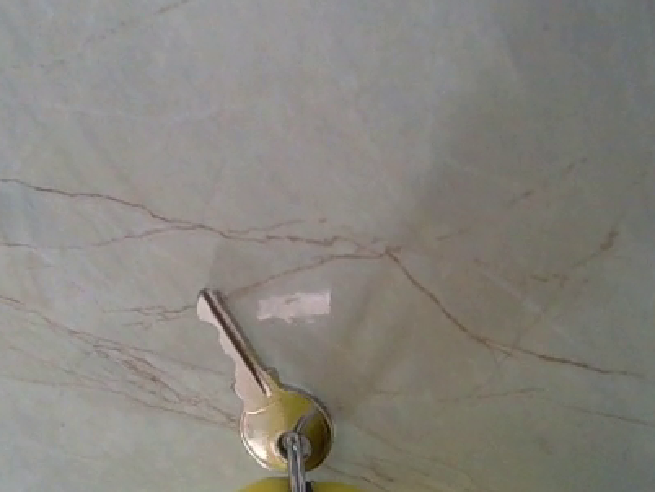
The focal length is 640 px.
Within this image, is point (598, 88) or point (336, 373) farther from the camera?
point (336, 373)

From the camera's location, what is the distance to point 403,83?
0.068 metres

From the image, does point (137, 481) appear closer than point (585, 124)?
No

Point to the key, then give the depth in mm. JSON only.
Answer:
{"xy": [251, 383], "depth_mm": 93}

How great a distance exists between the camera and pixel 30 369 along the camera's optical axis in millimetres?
113

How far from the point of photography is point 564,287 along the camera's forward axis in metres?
0.070

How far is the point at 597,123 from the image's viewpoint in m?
0.063

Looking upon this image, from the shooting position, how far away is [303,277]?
0.082 metres

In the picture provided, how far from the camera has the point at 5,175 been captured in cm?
9.5

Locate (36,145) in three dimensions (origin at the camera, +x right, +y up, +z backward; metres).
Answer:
(-0.042, 0.014, -0.091)

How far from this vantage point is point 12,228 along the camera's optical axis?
0.327 feet

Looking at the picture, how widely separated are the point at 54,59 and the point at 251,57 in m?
0.029

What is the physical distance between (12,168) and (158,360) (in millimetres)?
37

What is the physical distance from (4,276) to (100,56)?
0.151 feet

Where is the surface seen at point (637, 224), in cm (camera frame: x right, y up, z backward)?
(3.1, 0.2, -6.5)

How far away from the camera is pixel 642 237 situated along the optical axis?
65 millimetres

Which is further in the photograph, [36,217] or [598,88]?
[36,217]
